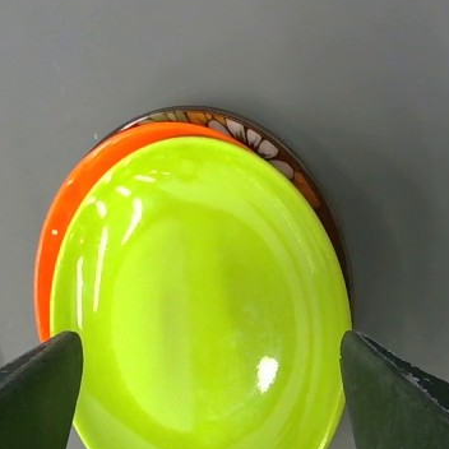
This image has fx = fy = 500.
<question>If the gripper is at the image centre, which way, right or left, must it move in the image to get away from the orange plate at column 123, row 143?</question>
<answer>right</answer>
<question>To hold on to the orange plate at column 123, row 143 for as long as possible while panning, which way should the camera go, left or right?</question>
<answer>left</answer>
